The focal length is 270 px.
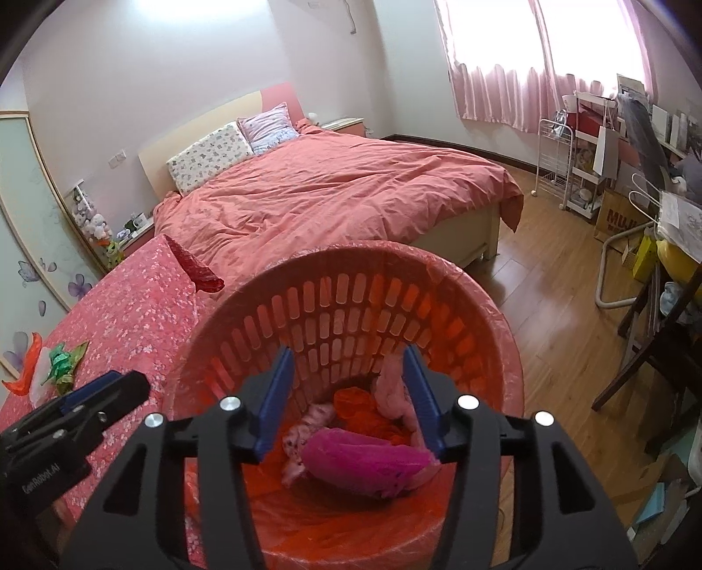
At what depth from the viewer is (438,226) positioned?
0.819m

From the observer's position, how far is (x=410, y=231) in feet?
2.353

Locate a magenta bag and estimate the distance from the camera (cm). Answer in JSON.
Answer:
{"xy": [363, 451], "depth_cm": 22.1}

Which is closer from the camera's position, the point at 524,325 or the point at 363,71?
the point at 524,325

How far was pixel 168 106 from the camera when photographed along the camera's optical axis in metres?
1.462

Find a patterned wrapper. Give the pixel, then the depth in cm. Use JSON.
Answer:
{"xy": [306, 425], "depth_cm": 32.2}

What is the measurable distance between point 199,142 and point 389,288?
216.5 centimetres

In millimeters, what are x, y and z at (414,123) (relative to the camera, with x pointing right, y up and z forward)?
(685, 1714, 2407)

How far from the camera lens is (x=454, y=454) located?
6.1 cm

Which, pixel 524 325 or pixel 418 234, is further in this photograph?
pixel 524 325

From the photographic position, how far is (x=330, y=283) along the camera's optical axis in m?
0.281

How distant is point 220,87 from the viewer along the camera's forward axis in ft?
5.321

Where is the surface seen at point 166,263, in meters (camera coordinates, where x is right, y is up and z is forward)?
(-0.319, 0.041, 0.393)

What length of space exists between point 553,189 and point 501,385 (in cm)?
200.1

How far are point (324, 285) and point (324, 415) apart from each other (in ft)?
0.615

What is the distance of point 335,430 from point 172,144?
235.5 cm

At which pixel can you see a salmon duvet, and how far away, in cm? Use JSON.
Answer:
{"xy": [329, 188], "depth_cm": 98.7}

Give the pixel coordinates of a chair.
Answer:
[649, 350]

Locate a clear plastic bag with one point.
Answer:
(395,390)

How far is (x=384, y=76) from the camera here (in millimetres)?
2260

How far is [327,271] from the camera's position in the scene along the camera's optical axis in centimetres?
27.1

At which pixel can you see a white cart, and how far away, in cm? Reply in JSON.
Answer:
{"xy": [557, 162], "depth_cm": 135.7}

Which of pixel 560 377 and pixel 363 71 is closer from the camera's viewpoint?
pixel 560 377
